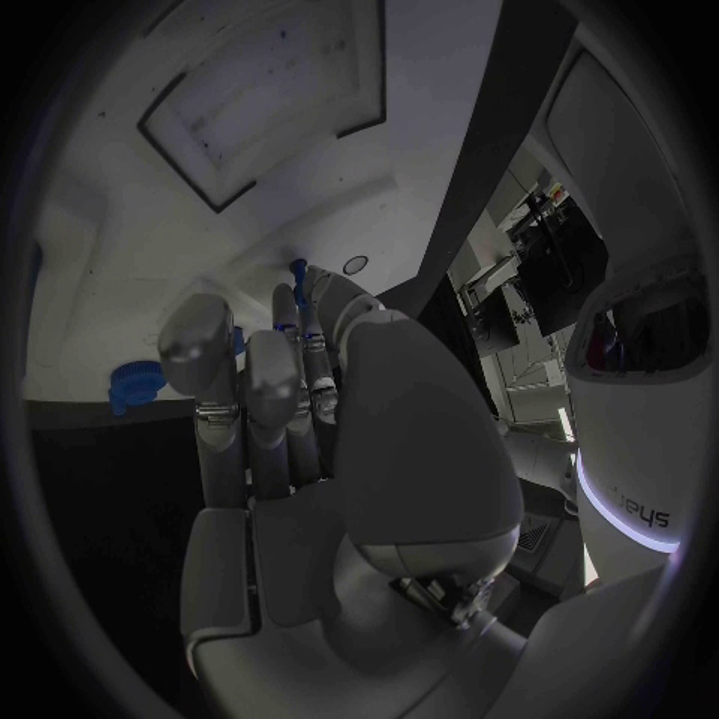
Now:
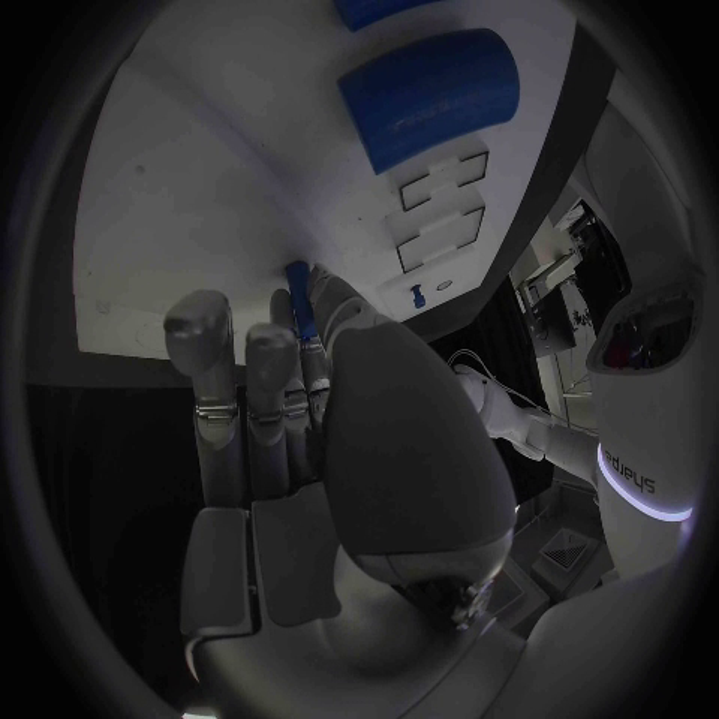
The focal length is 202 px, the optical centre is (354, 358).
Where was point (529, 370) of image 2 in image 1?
[474, 370]
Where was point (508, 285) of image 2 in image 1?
[448, 285]
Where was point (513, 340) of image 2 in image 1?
[455, 342]
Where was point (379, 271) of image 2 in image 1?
[209, 234]
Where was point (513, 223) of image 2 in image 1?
[464, 160]
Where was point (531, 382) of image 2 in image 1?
[476, 382]
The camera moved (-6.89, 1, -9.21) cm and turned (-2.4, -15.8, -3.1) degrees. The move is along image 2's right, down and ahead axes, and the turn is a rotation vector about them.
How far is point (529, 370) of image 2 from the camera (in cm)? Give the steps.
Match in image 1: (474, 370)
Lens distortion: too large to triangulate
Depth by eye ≈ 112.6 cm
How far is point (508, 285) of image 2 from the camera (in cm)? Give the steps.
Match in image 1: (448, 285)
Lens distortion: too large to triangulate
Depth by eye ≈ 123.1 cm
